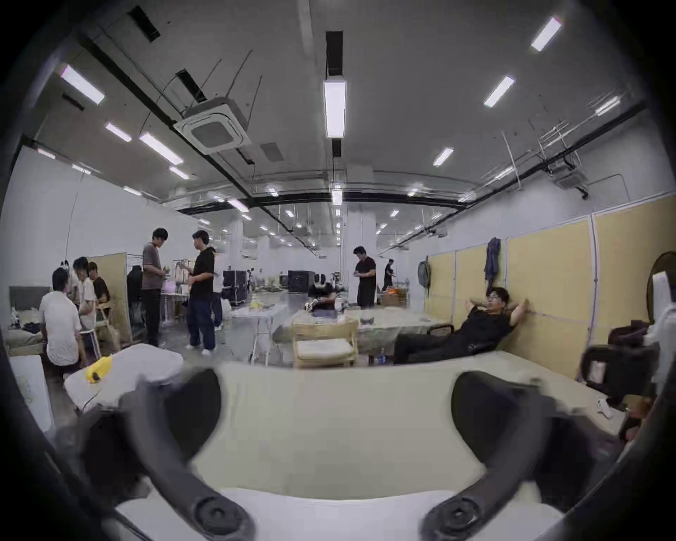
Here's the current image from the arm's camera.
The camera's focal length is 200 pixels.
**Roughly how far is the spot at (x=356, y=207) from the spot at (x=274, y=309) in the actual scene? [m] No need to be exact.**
5.9m

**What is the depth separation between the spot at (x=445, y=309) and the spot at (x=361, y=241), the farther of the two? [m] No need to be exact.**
4.3m

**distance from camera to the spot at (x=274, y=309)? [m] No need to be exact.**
2.0m

